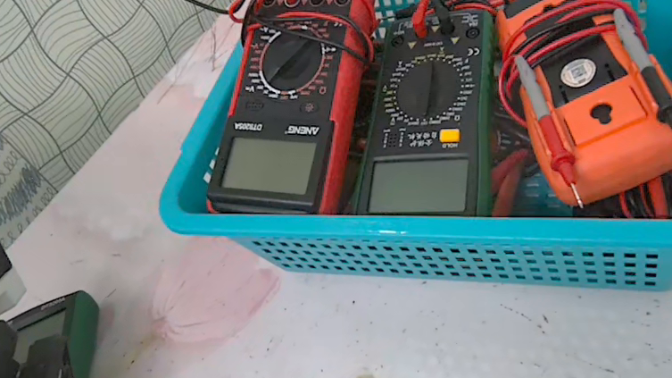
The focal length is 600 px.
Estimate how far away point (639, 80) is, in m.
0.333
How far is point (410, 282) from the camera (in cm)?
41.9
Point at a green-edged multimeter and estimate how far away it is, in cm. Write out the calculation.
Position in the image: (426, 157)
Opposite edges: (373, 110), (491, 112)
Size in pixels = √((491 - 373)² + (112 - 110)²) = 118 px
Physical size ≈ 7.9 cm
Distance = focal length × physical size / size in pixels = 600 × 7.9 / 118 = 40.2 cm
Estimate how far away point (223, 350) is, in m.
0.432
